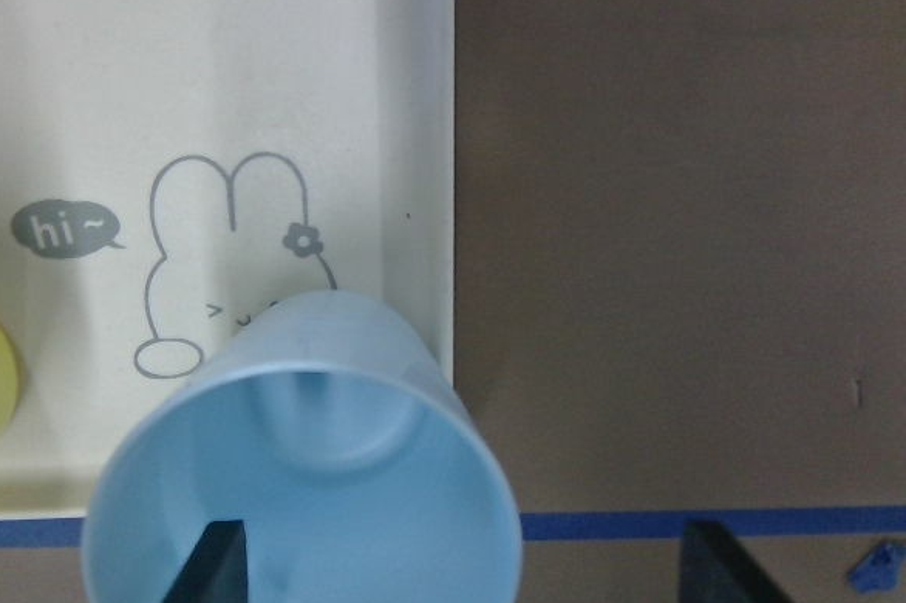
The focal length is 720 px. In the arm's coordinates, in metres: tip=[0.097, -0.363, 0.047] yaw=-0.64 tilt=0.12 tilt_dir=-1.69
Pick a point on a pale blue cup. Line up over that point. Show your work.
Pale blue cup: pixel (303, 523)
Where the gripper would land: (470, 535)
Offset right in the picture ≈ -0.040 m
Offset up in the picture ≈ -0.011 m
Picture right, in the arm's axes = (cos(yaw), sin(yaw)) = (cos(-0.64), sin(-0.64)) = (0.802, -0.597)
Picture up, in the arm's axes = (-sin(yaw), cos(yaw)) = (0.597, 0.802)
Move = offset right × picture right + offset up × picture up = -0.040 × (0.802, -0.597) + (-0.011) × (0.597, 0.802) = (-0.039, 0.015) m
Goal = tip + move = (0.097, -0.363) + (-0.039, 0.015) = (0.058, -0.348) m
Distance to move = √((-0.039)² + 0.015²) = 0.042 m
Already lined up (within 0.02 m)? 0.042 ≥ 0.02, so no
